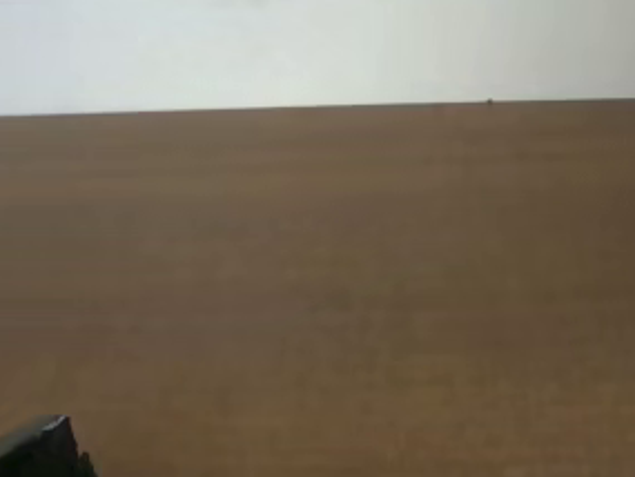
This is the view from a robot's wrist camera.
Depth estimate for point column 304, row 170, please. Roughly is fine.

Point column 304, row 170 sits about 21 in away.

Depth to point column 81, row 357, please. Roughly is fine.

Looks like 15 in.

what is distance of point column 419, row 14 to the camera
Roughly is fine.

Somewhere near 22 in.

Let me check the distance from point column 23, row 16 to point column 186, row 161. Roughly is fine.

Roughly 7 in.

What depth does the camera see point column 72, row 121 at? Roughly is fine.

Looks like 25 in.

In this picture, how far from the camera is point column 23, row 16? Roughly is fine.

Somewhere near 24 in.

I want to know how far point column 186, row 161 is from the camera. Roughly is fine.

Maybe 22 in.

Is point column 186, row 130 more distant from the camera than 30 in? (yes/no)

no

